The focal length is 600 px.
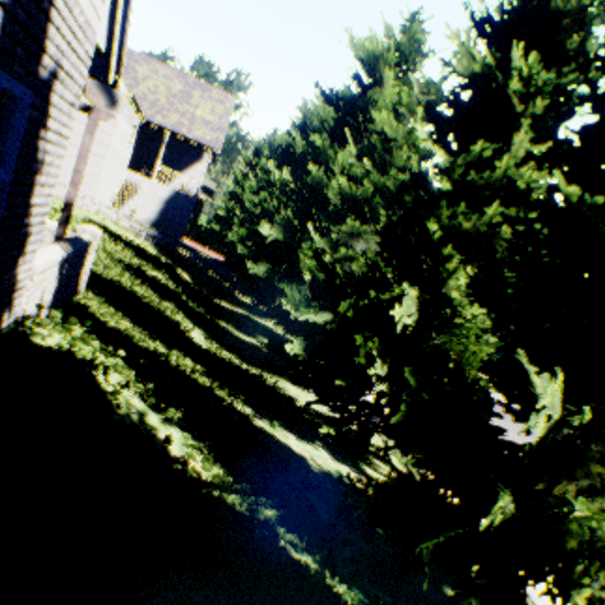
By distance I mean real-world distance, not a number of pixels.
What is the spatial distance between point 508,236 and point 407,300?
82.4 inches

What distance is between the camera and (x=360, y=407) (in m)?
12.1

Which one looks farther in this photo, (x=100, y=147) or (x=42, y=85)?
(x=100, y=147)

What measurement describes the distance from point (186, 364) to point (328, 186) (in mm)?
11118

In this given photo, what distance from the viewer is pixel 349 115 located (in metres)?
22.3

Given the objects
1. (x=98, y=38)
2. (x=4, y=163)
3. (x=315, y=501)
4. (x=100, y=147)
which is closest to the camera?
(x=4, y=163)

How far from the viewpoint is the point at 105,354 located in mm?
8208

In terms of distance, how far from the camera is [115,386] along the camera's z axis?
708 centimetres

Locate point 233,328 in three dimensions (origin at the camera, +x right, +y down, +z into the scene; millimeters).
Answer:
(-2575, 1084, 22109)

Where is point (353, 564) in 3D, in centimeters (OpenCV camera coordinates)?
(60, 315, 680)

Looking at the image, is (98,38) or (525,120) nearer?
(98,38)

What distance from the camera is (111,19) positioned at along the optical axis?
778 centimetres

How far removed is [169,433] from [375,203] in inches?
445

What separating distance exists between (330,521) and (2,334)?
4.83 meters

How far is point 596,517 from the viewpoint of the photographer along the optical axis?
5.13m

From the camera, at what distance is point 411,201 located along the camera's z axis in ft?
38.0

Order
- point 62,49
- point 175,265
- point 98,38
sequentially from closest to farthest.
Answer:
point 62,49 → point 98,38 → point 175,265

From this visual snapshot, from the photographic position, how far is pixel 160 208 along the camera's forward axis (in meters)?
42.5

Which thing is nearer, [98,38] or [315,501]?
[98,38]

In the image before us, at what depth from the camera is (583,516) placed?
17.2 ft

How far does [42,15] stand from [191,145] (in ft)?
130

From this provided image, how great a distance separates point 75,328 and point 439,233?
21.4ft

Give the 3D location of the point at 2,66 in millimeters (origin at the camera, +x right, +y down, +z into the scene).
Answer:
(-2208, -1688, 4667)
